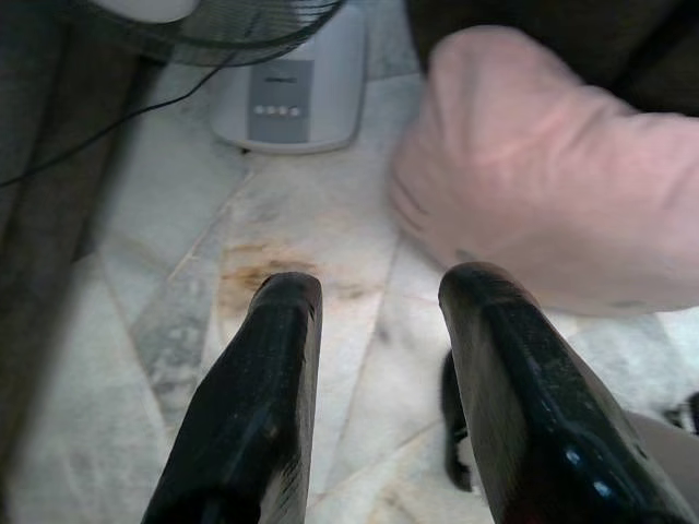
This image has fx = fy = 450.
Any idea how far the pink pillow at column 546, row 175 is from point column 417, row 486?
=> 46.1 cm.
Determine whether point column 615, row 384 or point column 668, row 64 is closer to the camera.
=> Point column 668, row 64.
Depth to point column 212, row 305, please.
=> 69.3 cm.
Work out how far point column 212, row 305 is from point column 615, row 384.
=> 59.6 cm.
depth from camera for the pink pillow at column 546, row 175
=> 37.6 cm.
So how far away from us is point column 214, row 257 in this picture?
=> 70.5 cm.
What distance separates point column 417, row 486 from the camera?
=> 61.3 cm.
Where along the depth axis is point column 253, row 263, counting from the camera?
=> 69.3 cm.
